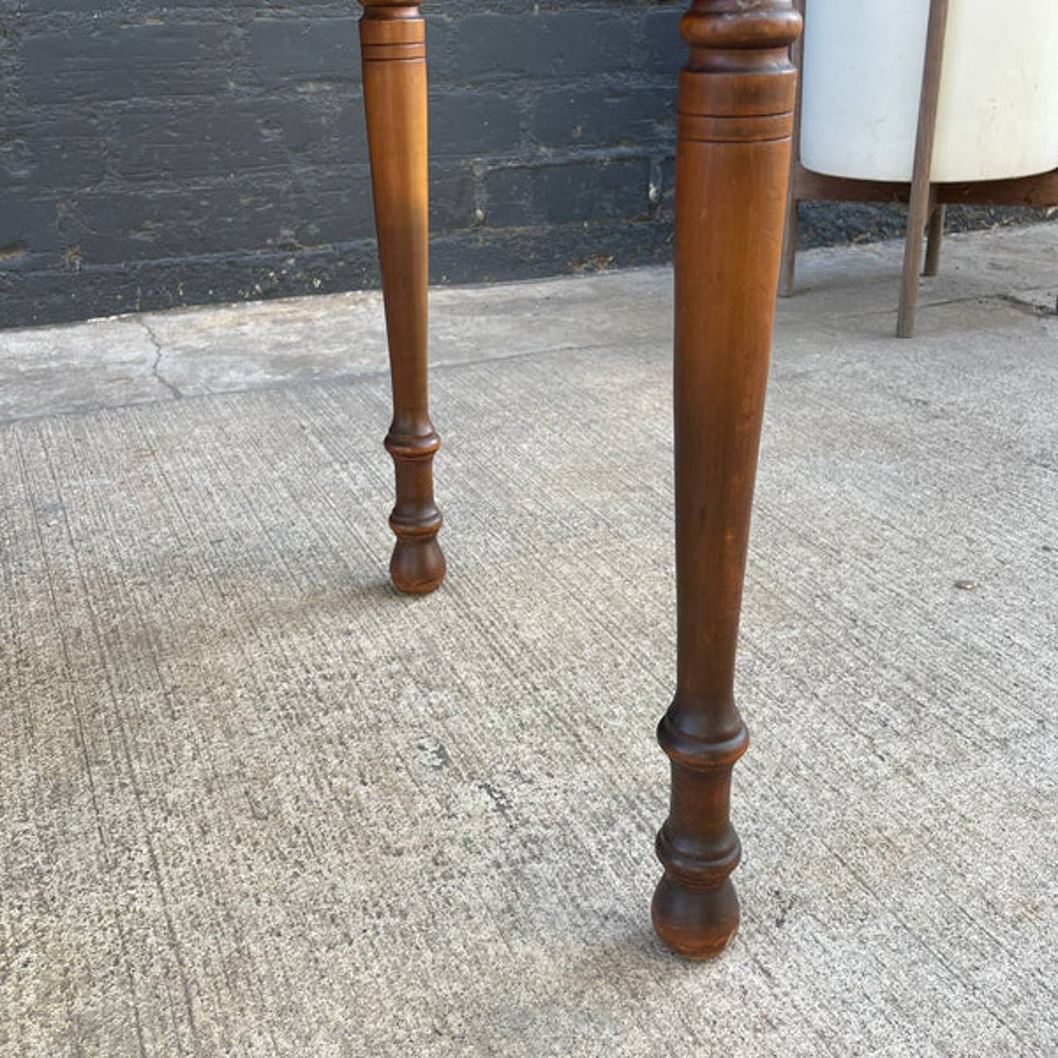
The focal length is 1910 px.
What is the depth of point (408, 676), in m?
1.102
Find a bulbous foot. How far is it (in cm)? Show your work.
Position in the image: (695, 917)
Endpoints: (651, 907), (737, 928)
Size in the image = √((737 - 651)² + (928 - 907)²) = 89 px
Actual size ≈ 4.0 cm
Depth = focal length · actual size / size in the image = 1910 · 4.0 / 89 = 85.8 cm
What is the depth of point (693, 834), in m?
0.851
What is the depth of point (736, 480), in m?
0.791
